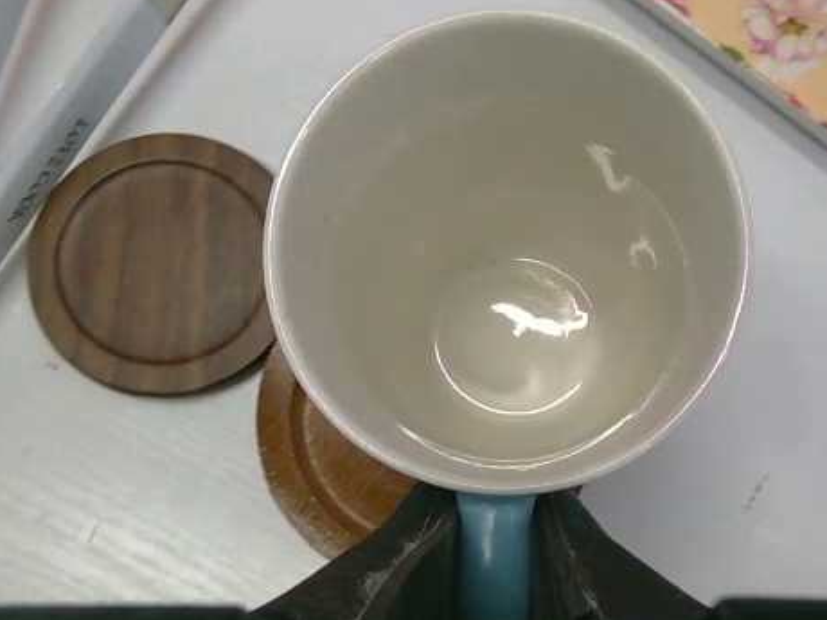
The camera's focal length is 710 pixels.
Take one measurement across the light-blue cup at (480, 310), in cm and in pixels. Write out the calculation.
Real size ≈ 7.3 cm
Endpoints: (279, 178), (665, 432)
Size in the image = √((665 − 279)² + (432 − 178)²) = 462 px
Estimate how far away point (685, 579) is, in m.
0.235
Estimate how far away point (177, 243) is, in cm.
23.2
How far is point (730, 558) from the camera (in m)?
0.237
